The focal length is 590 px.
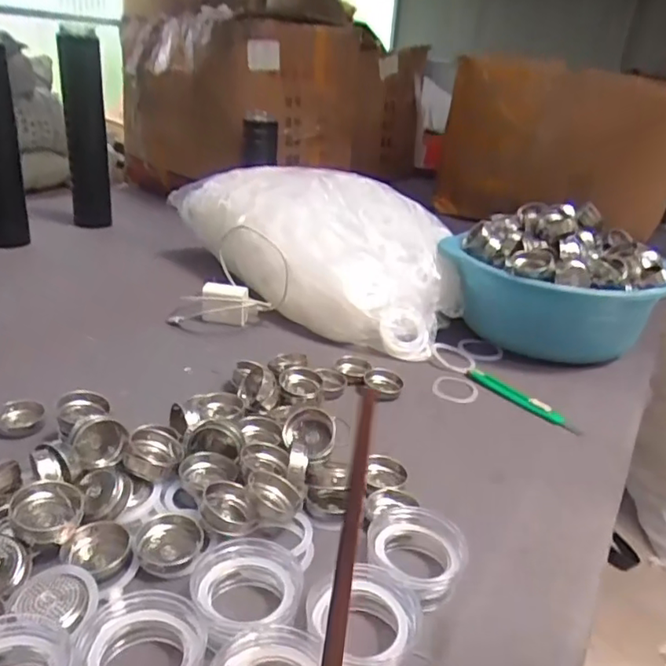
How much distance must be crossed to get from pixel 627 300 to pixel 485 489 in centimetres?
33.0

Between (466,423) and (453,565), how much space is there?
225mm

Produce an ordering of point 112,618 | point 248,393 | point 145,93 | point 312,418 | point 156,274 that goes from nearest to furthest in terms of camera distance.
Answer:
point 112,618
point 312,418
point 248,393
point 156,274
point 145,93

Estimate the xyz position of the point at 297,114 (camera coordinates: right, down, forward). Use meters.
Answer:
(-0.076, -0.464, 1.245)

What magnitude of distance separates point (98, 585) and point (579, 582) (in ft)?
1.095

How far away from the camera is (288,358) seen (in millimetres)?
671

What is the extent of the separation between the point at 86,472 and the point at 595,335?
588mm

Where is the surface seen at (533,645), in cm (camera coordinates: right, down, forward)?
(12.8, 19.9, 37.4)

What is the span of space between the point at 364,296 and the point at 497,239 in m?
0.199

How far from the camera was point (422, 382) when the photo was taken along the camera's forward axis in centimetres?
70.6

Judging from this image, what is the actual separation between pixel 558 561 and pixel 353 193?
0.581m

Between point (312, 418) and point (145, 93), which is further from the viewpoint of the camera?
point (145, 93)

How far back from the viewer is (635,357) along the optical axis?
2.457 ft

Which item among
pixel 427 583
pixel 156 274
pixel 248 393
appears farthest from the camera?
pixel 156 274

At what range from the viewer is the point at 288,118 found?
4.081 feet

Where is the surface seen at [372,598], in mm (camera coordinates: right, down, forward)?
(26, 171, 378)

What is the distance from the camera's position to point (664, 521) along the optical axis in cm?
140.3

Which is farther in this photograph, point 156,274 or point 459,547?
point 156,274

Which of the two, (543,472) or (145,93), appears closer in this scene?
(543,472)

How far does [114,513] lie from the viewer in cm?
43.4

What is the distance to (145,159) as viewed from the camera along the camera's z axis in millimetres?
1336

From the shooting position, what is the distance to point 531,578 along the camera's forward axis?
1.386 ft

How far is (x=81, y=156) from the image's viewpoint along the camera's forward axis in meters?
1.072
